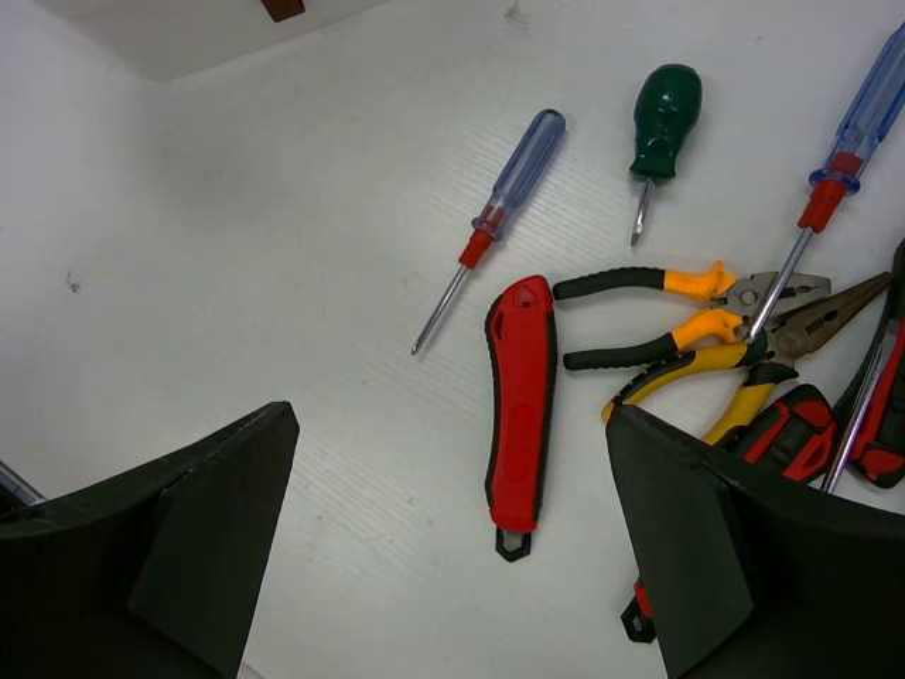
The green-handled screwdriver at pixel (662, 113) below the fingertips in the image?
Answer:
No.
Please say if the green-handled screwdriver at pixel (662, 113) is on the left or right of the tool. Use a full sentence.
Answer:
To line up with the green-handled screwdriver at pixel (662, 113), the gripper must shift right.
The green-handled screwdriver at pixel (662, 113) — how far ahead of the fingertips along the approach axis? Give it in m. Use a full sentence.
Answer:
Only counting the approach direction, the green-handled screwdriver at pixel (662, 113) is forward of the fingertip plane by 0.198 metres.
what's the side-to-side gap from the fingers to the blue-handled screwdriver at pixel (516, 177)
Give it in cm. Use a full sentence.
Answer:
The lateral move that lines the hand up with the blue-handled screwdriver at pixel (516, 177) is 3.8 centimetres to the right.
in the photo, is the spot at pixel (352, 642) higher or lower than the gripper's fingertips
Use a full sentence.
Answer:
The spot at pixel (352, 642) is lower in the photo.
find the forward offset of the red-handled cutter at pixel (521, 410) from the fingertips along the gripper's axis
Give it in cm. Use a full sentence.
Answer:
The approach-axis offset between the TCP and the red-handled cutter at pixel (521, 410) is 8.8 centimetres.
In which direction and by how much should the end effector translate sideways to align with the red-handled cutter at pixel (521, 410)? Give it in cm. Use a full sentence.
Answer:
The lateral shift required before the jaws line up with the red-handled cutter at pixel (521, 410) is 3.9 centimetres to the right.
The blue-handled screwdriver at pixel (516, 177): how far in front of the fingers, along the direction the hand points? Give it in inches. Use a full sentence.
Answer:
Looking down the gripper's axis, the fingertips are behind the blue-handled screwdriver at pixel (516, 177) by 7.7 inches.
